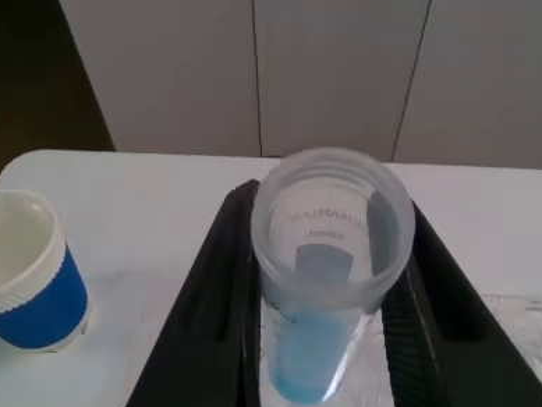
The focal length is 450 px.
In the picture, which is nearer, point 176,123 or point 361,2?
point 361,2

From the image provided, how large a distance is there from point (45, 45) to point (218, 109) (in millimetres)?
1267

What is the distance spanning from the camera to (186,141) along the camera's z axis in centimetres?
125.8

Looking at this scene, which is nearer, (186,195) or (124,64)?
(186,195)

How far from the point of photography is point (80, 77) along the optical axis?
73.07 inches

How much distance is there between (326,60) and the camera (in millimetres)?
1109

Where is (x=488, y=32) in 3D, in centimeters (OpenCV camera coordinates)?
(43.6, -34.2, 90.7)

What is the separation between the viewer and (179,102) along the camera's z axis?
1165 millimetres

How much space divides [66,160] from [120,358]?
21.3cm

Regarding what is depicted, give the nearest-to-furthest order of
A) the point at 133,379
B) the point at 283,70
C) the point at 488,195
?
1. the point at 133,379
2. the point at 488,195
3. the point at 283,70

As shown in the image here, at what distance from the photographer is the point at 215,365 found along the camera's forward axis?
72 mm

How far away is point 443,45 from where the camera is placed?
38.39 inches

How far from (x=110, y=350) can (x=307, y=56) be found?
948 millimetres

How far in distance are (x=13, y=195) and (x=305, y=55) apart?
93.6 centimetres

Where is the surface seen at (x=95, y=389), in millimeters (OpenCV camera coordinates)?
(-112, 119, 284)

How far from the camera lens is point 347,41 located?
1.056 metres

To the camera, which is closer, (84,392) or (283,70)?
(84,392)

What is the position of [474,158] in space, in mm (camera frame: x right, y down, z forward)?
(508, -113, 1123)

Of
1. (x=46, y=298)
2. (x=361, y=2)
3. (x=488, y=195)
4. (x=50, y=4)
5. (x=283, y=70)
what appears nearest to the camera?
(x=46, y=298)

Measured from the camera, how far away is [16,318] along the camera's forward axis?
0.832 ft

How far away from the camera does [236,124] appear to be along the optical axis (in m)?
1.268

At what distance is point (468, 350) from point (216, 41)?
1088 mm

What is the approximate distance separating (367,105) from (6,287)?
3.507ft
